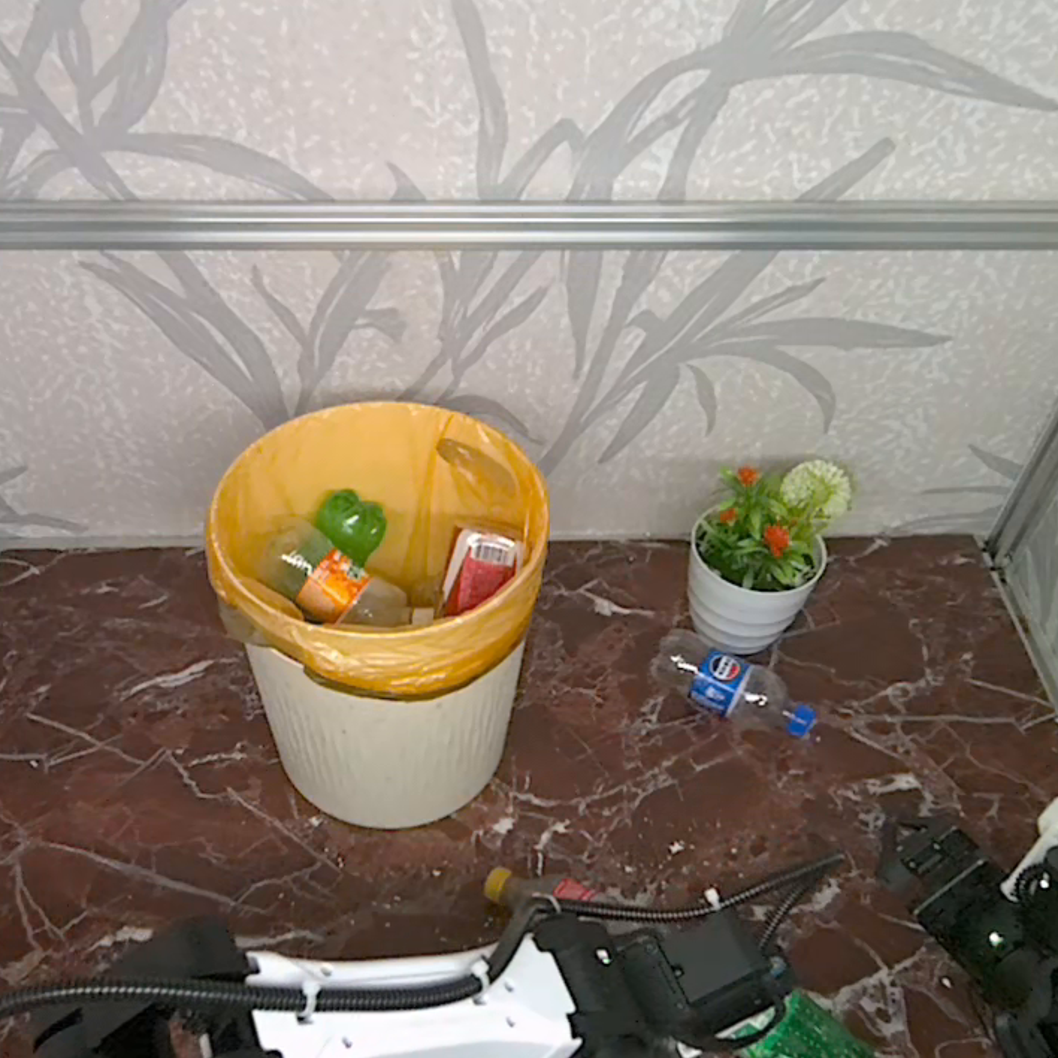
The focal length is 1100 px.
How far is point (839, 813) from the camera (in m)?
1.017
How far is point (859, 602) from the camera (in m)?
1.190
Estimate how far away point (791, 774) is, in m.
1.047
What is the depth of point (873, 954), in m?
0.925
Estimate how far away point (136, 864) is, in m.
0.985
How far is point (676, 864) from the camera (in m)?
0.983
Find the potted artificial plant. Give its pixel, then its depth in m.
(758, 555), 1.036 m
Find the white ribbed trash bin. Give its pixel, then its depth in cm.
(357, 758), 90.4 cm
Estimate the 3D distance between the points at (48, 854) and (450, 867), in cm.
36.3
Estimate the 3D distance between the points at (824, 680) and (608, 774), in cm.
25.4
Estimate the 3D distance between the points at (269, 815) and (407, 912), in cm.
16.0
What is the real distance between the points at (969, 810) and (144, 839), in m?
0.759
